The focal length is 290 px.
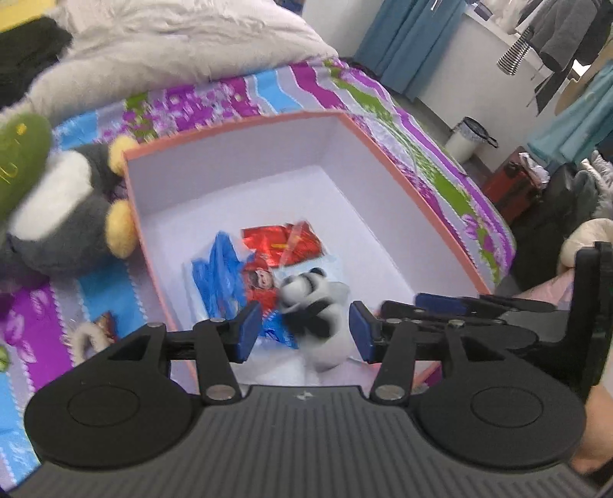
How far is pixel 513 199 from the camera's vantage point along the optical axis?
4.121 feet

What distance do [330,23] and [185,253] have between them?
77.71 inches

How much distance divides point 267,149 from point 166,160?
0.476ft

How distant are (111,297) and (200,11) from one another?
842 mm

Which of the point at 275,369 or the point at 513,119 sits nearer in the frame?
the point at 275,369

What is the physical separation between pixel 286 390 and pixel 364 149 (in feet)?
1.224

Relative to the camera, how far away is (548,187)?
111.6 cm

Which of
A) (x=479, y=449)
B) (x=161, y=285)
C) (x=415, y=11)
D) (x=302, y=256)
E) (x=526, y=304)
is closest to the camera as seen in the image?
(x=479, y=449)

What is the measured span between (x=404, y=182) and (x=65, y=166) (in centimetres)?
42.0

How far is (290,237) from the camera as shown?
0.373m

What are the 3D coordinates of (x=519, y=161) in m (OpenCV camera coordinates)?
(1.151, -0.425, 1.184)

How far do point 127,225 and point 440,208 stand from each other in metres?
0.524

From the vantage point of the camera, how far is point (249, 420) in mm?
50

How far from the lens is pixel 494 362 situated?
6.3 cm

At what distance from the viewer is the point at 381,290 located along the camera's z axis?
0.389 metres

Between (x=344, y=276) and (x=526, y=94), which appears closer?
(x=344, y=276)

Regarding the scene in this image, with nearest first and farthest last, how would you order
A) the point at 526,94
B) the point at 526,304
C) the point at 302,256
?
the point at 526,304 → the point at 302,256 → the point at 526,94

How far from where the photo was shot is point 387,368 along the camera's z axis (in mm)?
71

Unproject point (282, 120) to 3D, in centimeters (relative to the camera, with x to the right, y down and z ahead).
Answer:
(-3.1, -15.9, 35.7)

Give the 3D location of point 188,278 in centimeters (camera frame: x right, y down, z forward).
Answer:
(-13.3, 4.3, 30.4)

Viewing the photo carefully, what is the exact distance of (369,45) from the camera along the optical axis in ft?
6.122

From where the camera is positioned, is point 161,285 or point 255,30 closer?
point 161,285

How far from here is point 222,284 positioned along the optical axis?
0.276 meters
